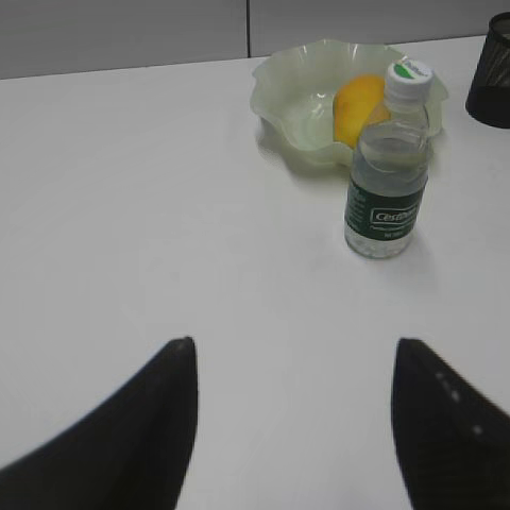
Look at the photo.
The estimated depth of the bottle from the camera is 15.5 inches.
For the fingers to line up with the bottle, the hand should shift 3.0 inches to the right.
